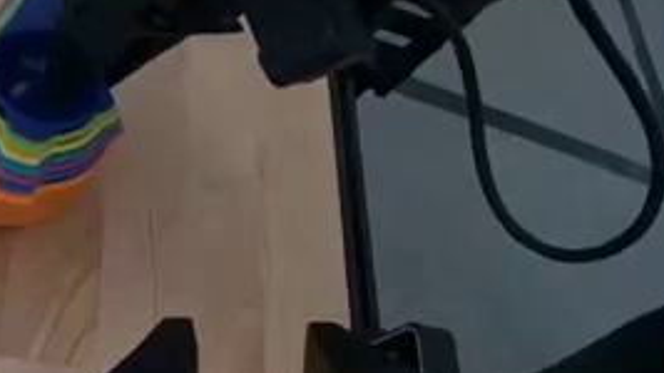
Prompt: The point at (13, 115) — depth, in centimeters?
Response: 32.3

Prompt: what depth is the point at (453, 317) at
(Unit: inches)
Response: 67.3

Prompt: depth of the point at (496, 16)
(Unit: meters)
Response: 2.397

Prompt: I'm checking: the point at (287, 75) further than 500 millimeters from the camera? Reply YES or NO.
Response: NO.

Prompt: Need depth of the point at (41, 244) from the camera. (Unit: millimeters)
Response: 380

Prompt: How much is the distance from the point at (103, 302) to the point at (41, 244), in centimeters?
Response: 4.2

